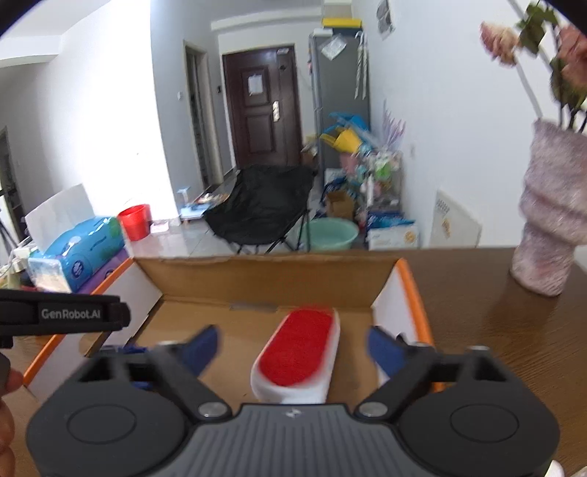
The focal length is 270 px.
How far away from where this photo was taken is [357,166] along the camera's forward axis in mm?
2081

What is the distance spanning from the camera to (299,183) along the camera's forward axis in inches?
56.94

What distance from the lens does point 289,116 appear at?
3916mm

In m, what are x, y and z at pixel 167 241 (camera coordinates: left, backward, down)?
(1.174, -2.312, -0.216)

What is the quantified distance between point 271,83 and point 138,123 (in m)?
2.481

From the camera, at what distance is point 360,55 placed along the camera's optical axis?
203.1 cm

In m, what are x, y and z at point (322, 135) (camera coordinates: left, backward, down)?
(-0.260, -2.394, -1.236)

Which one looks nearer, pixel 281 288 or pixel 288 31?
pixel 281 288

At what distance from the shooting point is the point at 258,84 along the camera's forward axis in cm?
362.8

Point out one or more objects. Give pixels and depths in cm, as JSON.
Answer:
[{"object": "lint brush", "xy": [299, 358], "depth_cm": 18.9}]

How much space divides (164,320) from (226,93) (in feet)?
14.849

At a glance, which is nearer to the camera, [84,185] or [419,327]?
[419,327]

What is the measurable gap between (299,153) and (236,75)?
1718mm

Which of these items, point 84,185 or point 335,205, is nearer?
point 335,205

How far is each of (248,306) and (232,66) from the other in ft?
15.055

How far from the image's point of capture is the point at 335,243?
5.756ft

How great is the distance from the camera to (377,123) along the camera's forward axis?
84.02 inches

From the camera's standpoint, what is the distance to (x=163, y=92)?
2.048 meters
